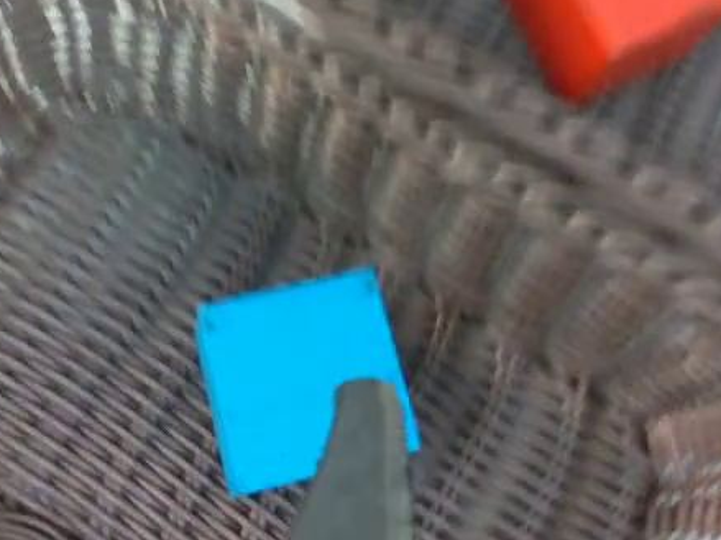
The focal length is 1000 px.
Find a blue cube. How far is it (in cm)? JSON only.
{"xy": [281, 348], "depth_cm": 26.7}
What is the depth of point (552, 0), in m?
0.32
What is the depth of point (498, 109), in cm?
28.9
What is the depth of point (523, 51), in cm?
35.2
